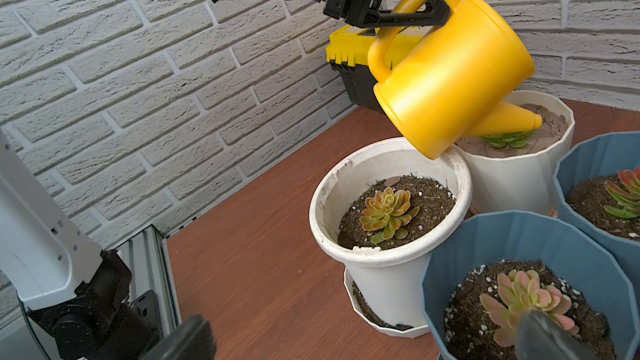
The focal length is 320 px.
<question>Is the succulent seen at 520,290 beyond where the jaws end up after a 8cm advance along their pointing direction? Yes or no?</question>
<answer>Yes.</answer>
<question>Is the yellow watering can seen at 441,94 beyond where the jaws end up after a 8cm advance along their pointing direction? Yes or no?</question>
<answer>Yes.</answer>
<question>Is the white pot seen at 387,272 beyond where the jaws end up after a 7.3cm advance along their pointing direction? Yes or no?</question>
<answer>Yes.</answer>
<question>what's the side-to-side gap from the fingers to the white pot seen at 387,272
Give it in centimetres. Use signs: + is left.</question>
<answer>-1.6</answer>
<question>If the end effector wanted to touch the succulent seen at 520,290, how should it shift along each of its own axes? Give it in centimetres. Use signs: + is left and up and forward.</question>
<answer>(-11.5, -10.9, 11.1)</answer>
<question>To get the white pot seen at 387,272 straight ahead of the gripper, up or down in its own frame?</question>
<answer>down</answer>
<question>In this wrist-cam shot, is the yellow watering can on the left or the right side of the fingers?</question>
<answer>right</answer>
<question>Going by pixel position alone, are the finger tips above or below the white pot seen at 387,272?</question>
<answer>Below.</answer>
